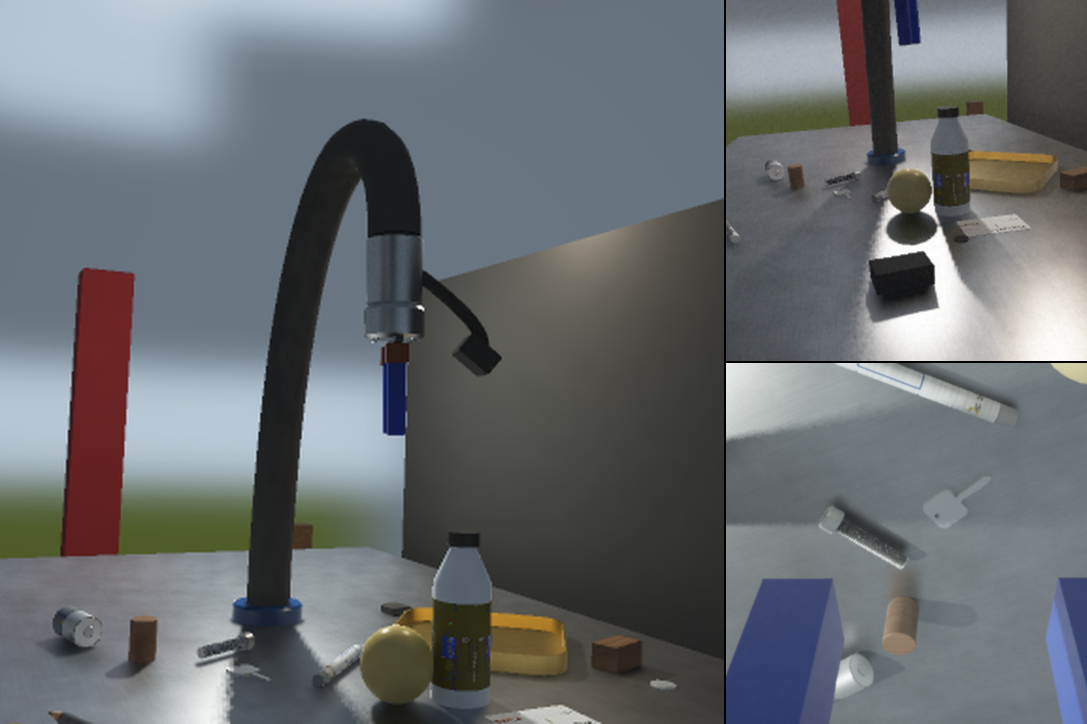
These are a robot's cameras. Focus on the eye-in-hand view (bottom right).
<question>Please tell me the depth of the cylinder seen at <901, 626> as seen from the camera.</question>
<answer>Approximately 41.2 cm.</answer>
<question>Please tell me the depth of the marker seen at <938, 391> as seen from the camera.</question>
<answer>Approximately 30.9 cm.</answer>
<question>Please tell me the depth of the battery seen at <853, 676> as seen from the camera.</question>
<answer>Approximately 46.6 cm.</answer>
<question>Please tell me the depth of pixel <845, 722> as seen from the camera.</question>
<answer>Approximately 56.7 cm.</answer>
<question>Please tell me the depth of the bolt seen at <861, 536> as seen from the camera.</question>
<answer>Approximately 38.4 cm.</answer>
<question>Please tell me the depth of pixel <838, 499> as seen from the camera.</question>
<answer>Approximately 38.0 cm.</answer>
